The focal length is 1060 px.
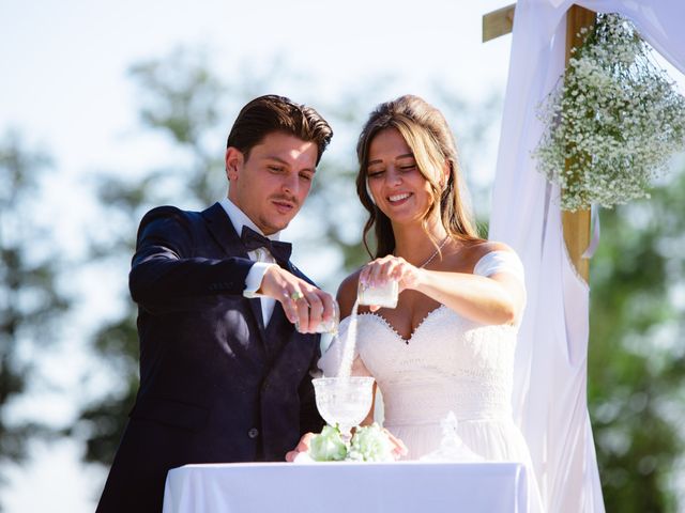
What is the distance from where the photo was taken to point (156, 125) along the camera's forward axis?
19.7 meters

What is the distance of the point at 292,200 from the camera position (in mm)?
3566

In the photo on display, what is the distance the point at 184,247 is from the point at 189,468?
37.0 inches

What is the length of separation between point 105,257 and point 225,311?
16.5m

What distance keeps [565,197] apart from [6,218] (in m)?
16.3

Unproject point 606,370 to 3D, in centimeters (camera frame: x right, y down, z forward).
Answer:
(531, 230, 2127)

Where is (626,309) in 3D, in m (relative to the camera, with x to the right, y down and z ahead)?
(5.98, 1.11, 22.22)

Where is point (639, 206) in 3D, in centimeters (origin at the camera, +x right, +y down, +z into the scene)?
(638, -107, 2270)

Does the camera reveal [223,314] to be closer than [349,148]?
Yes

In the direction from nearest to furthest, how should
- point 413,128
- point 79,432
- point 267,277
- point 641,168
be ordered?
point 267,277
point 413,128
point 641,168
point 79,432

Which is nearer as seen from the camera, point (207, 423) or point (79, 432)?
point (207, 423)

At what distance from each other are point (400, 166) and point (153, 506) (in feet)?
4.75

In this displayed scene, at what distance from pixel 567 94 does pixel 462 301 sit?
1657 mm

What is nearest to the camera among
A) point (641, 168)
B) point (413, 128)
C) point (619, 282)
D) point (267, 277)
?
point (267, 277)

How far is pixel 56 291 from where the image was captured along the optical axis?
19.5 m

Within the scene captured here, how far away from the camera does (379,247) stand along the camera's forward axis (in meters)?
4.10

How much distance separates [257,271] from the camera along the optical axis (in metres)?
2.81

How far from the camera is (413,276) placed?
113 inches

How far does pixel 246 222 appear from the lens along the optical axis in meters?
3.56

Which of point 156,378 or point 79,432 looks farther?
point 79,432

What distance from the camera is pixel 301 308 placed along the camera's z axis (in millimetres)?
2654

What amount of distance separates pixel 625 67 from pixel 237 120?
181 cm

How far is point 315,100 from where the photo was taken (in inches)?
811
